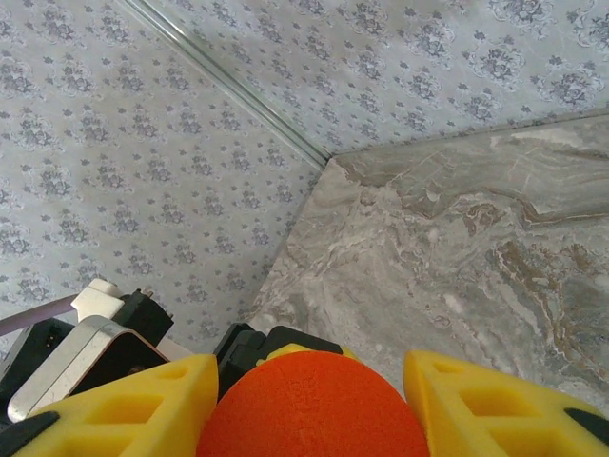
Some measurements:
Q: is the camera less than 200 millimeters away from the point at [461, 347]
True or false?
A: false
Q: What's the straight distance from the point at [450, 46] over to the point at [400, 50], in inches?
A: Straight line: 2.8 inches.
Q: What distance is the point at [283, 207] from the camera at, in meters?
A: 0.878 meters.
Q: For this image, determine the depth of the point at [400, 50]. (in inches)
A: It's roughly 20.0 inches from the lens.
